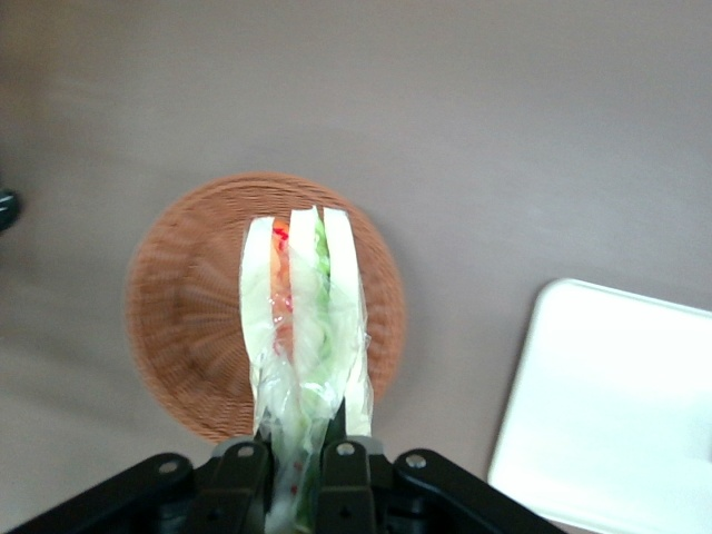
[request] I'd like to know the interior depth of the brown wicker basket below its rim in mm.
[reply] 44 millimeters.
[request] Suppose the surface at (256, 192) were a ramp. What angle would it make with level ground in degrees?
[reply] 56°.
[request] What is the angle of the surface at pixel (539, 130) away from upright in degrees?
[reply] 90°.
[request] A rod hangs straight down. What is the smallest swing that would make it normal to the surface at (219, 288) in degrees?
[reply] 1°.
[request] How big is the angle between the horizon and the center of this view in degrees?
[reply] 84°.
